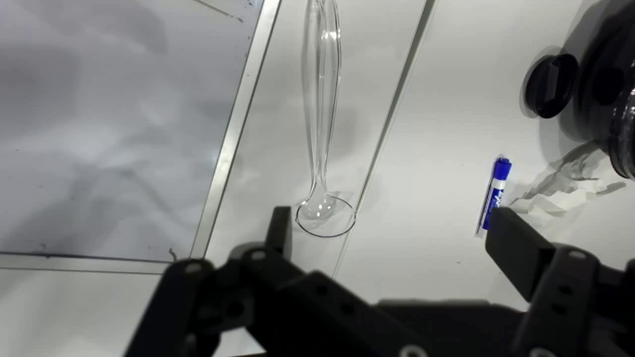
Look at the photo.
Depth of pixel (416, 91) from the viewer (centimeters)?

Roughly 38.7 centimeters.

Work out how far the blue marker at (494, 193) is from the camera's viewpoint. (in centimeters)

Roughly 49.9 centimeters.

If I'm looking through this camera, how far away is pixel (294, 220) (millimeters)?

Roughly 373 millimeters.

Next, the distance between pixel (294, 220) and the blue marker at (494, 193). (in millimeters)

Roughly 294 millimeters.

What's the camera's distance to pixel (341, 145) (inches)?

Roughly 14.4 inches.

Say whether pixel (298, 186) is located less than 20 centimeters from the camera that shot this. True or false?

False.

